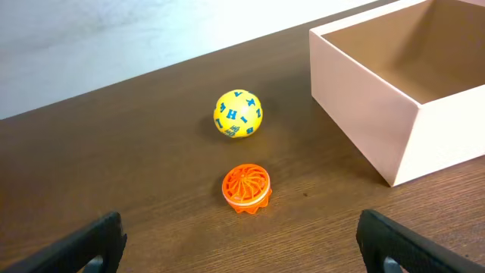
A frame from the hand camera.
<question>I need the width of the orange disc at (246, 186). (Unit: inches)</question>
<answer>~2.0 inches</answer>
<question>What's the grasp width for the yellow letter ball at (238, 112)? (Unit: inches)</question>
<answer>~2.5 inches</answer>
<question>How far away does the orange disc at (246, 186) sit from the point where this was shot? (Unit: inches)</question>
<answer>~10.0 inches</answer>
